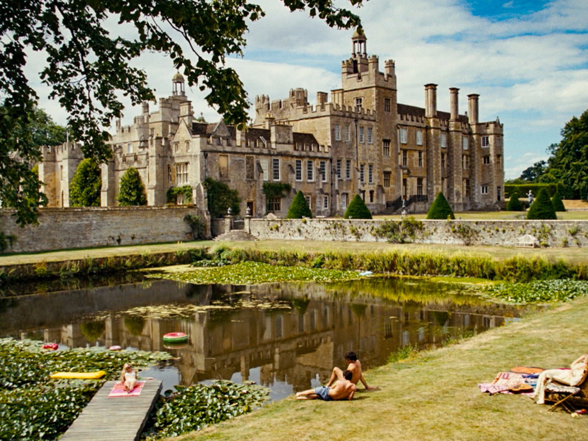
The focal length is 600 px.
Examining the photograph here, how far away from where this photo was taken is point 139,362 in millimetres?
11793

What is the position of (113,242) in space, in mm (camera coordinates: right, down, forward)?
(-9592, 1156, 32213)

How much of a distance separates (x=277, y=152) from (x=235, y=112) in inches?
1293

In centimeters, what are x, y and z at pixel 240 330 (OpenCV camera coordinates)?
(-129, 267, 1462)

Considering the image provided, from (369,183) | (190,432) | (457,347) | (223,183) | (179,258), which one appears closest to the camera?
(190,432)

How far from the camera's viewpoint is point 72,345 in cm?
1351

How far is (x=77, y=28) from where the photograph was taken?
8.36 meters

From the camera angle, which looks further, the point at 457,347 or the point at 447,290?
the point at 447,290

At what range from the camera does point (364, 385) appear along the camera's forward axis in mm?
8594

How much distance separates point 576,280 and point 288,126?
82.8ft

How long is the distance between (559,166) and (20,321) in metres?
46.9

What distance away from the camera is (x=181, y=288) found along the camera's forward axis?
2138 cm

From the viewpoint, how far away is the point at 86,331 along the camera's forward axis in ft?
49.3

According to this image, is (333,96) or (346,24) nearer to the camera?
(346,24)

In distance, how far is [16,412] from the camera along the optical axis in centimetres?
841

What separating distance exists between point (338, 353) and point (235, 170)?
26.1 m

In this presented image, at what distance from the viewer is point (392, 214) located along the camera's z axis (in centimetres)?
4647

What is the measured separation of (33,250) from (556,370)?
27113mm

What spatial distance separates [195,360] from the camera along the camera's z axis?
39.5ft

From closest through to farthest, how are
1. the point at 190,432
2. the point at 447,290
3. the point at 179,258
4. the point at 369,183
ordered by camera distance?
the point at 190,432
the point at 447,290
the point at 179,258
the point at 369,183

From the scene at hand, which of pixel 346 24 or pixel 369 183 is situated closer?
pixel 346 24

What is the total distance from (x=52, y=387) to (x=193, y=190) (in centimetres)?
2650

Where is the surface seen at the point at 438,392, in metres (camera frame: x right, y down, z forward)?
(1.91, 2.27, 7.89)
